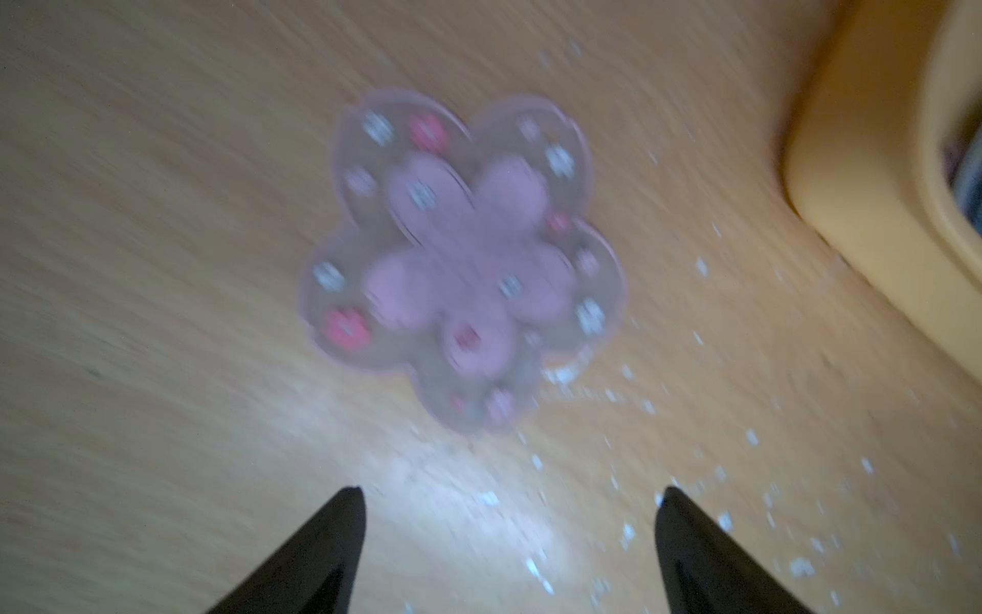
how far do the fingers have to go forward to get to the pink blossom coaster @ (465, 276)
In cm, please. Roughly is fine. Answer in JSON. Answer: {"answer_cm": 10}
Which direction, up or down in its own view, must the hand go to point right at the pink blossom coaster? Answer in JSON. Answer: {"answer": "up"}
